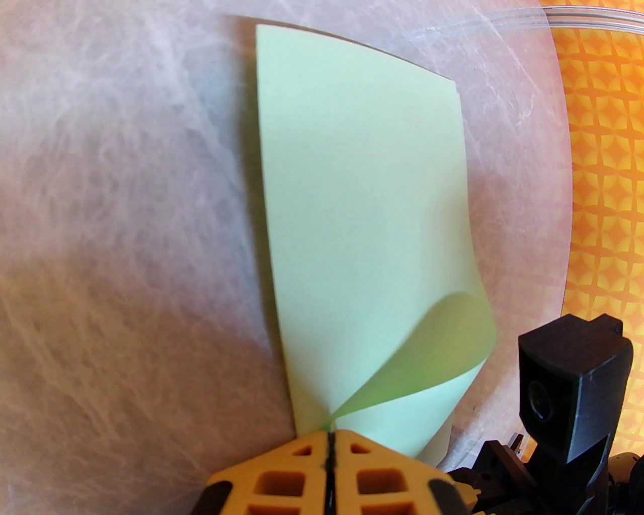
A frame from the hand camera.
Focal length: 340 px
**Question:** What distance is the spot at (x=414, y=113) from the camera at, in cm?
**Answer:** Roughly 9.6 cm from the viewpoint.

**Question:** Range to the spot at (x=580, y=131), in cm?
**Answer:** It's 41.8 cm away.

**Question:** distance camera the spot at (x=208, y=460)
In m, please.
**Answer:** Close to 0.067 m.

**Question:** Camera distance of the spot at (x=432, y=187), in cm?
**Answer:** 10.8 cm.

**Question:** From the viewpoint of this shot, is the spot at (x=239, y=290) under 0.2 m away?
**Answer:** Yes

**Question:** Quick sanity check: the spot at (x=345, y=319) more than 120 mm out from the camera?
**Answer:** No

